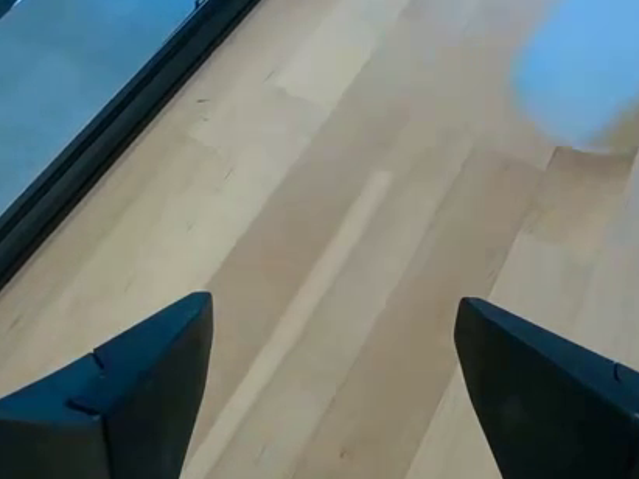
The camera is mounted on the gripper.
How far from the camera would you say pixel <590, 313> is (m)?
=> ~0.293 metres
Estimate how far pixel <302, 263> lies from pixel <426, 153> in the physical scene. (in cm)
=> ~11.3 centimetres
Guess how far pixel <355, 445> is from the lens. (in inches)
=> ~10.1 inches
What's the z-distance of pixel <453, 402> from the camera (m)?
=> ~0.268 metres
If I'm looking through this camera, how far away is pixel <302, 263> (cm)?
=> ~29.7 centimetres
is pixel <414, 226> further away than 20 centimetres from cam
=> yes
